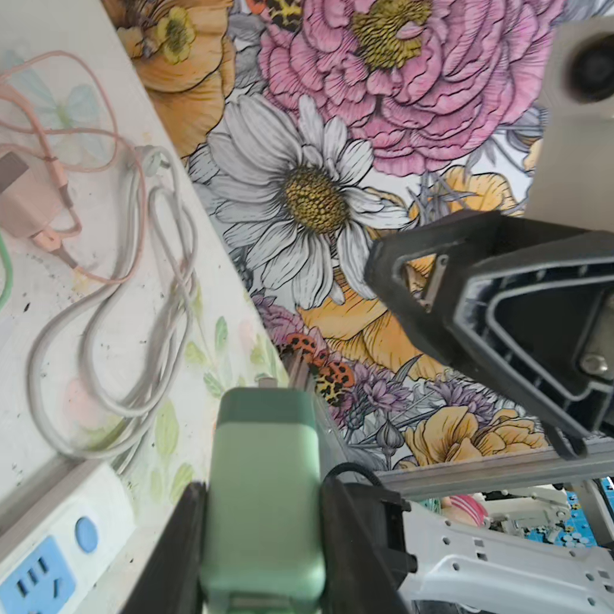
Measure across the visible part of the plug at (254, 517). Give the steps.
Physical size: about 2.4 cm
Opposite edges: (205, 517), (320, 517)
Size in the image = 320 - 205 = 115 px
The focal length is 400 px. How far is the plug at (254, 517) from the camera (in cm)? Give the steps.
Depth = focal length * physical size / size in the image = 400 * 2.4 / 115 = 8.3 cm
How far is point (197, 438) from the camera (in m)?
0.395
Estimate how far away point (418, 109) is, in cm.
51.2
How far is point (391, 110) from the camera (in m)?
0.521
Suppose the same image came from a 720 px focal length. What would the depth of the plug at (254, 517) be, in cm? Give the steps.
Depth = focal length * physical size / size in the image = 720 * 2.4 / 115 = 15.0 cm
